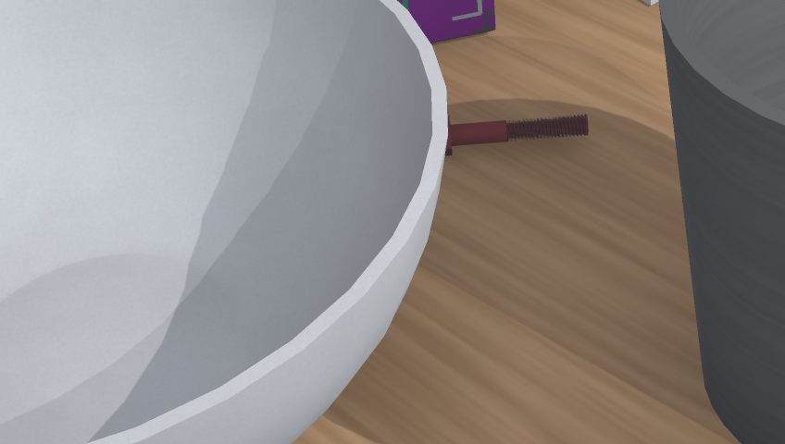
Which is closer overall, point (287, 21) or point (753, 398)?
point (753, 398)

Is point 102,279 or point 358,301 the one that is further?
point 102,279

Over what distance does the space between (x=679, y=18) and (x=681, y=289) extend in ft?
0.34

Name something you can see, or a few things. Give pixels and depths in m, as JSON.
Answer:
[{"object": "bolt", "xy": [513, 130], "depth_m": 0.353}]

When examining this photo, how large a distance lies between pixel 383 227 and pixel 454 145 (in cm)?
6.9

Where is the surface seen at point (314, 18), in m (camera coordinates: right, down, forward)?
(-0.018, -0.048, 0.315)

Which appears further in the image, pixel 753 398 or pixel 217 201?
pixel 217 201

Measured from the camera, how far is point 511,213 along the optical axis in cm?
33.8

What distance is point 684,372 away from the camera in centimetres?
29.4

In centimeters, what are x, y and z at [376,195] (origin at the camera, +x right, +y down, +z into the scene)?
(-0.4, -0.6, 29.9)

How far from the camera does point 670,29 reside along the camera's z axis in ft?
0.73

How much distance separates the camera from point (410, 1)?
38.0cm

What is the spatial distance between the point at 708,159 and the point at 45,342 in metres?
0.17

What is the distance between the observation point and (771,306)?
9.32 inches

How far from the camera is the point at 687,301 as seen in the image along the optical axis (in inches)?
12.21

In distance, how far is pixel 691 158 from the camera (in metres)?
0.23

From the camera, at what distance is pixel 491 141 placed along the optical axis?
0.35m
